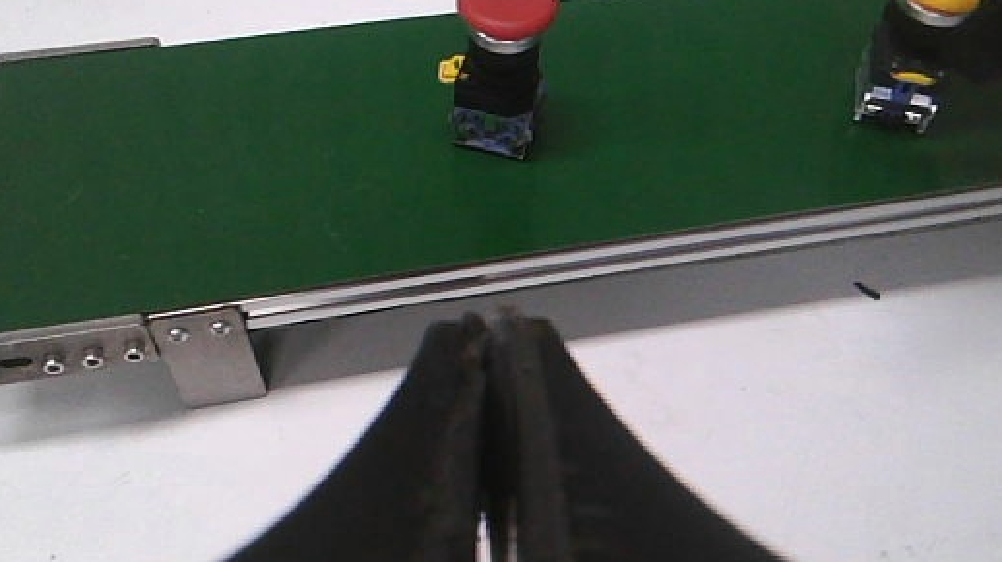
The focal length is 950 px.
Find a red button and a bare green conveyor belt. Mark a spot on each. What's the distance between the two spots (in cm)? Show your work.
Red button: at (501, 2), depth ≈ 34.9 cm
Bare green conveyor belt: at (229, 169), depth ≈ 39.8 cm
Offset in the image plane ≈ 12.9 cm
Depth offset = 39.8 - 34.9 = 4.9 cm
Total distance = √(offset in the image plane² + depth offset²) = √(12.9² + 4.9²) = 13.8 cm
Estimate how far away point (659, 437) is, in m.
0.397
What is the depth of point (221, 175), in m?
0.396
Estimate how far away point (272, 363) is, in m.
0.417
